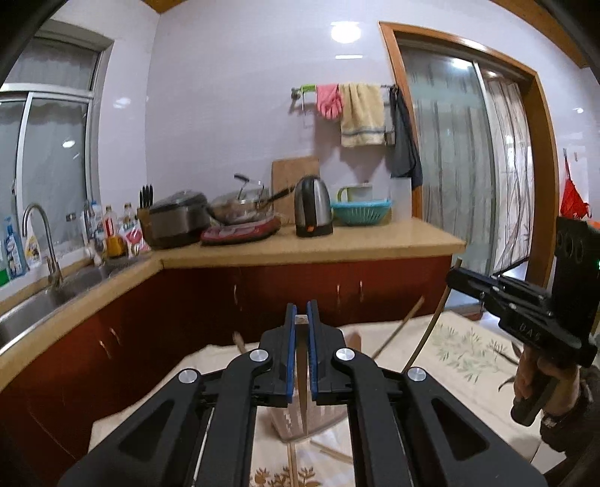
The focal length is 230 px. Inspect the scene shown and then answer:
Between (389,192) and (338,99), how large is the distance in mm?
573

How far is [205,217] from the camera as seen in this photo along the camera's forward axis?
1.030 metres

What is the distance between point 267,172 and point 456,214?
1.334 metres

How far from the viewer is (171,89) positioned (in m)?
1.117

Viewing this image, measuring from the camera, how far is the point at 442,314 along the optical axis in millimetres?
591

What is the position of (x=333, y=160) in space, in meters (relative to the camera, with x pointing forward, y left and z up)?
(1.164, -0.169, 0.490)

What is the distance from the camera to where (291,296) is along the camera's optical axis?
30.48 inches

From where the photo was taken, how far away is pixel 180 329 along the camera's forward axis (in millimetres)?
884

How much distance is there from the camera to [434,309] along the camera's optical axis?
73.9 centimetres

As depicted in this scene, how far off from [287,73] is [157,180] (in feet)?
3.602

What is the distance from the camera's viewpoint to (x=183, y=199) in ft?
3.043

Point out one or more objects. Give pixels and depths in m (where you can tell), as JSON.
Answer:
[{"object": "cream floral cloth", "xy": [465, 348], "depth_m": 0.430}, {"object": "square-ended chopstick", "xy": [302, 375]}]

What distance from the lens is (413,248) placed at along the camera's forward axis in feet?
2.184

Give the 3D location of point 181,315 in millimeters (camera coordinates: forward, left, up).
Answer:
(884, 528, -280)

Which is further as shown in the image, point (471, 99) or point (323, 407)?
point (471, 99)

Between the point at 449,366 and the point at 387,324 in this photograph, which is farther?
the point at 387,324

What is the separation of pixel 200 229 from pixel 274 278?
493 mm

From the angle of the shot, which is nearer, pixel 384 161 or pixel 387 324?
pixel 387 324
